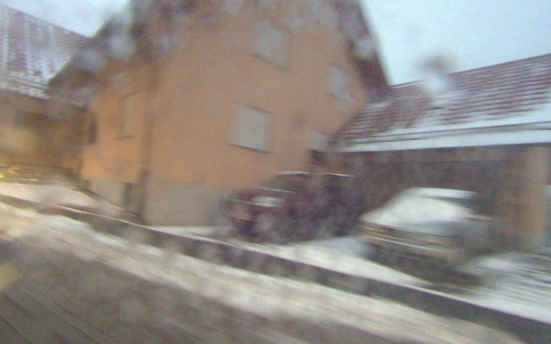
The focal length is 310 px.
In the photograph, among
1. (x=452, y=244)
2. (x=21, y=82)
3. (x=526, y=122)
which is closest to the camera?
(x=452, y=244)

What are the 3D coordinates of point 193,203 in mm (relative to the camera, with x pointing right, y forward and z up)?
(-2076, 7653, -779)

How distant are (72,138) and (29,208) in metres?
7.23

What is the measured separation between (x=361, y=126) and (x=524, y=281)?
7816 mm

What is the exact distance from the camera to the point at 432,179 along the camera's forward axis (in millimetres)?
9725

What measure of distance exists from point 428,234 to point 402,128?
5873 mm

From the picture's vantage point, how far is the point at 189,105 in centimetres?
759

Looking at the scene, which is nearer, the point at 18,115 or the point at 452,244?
the point at 452,244

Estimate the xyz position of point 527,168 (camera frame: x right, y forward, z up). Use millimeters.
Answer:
(6461, 7904, 92)

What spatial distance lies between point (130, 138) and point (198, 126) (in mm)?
2167

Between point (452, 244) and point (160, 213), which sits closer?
point (452, 244)

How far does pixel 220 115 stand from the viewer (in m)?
8.26

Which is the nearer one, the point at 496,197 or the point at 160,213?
the point at 160,213

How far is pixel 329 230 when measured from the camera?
30.8 ft

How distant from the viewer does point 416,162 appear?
32.9 ft

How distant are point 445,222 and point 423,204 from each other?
847 mm

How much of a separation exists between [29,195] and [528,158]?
13206 mm

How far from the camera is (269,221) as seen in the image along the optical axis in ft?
20.3

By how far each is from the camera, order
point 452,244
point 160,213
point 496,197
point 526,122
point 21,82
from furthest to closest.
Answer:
point 21,82 > point 496,197 > point 526,122 > point 160,213 > point 452,244

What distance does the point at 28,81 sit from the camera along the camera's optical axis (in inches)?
421

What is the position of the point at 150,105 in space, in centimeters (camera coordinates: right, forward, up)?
(-305, 743, 155)

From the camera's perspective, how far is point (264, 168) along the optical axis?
944cm

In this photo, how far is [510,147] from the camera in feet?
24.4
